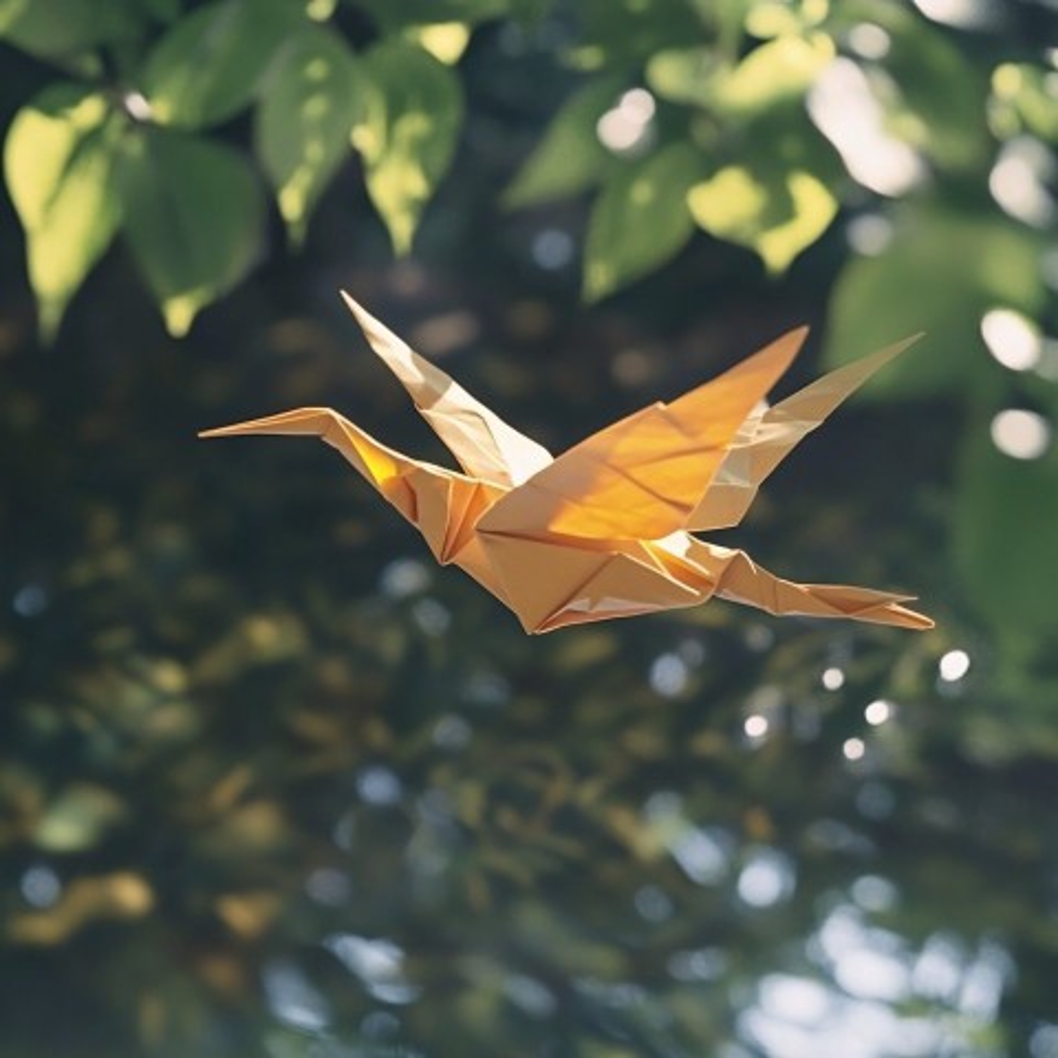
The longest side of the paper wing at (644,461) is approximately 83 mm.
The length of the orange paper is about 168 mm.
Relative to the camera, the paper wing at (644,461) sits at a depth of 636 mm.
